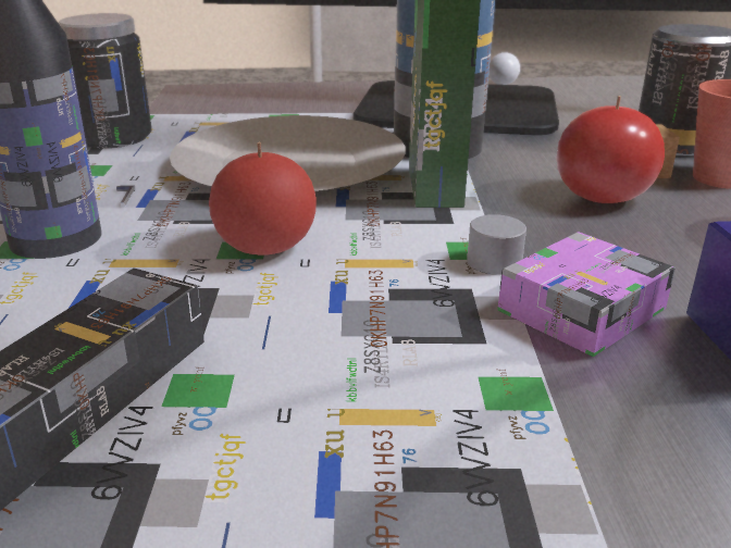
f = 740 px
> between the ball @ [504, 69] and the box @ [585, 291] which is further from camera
The ball
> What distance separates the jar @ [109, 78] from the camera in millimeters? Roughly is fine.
701 millimeters
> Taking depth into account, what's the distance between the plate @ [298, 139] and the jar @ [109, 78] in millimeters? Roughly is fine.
193 millimeters
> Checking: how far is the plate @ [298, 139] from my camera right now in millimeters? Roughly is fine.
747 millimeters
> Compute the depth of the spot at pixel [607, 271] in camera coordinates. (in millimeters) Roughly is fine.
448 millimeters
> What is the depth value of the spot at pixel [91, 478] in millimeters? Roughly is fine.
331 millimeters
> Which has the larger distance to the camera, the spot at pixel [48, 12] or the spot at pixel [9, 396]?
The spot at pixel [48, 12]
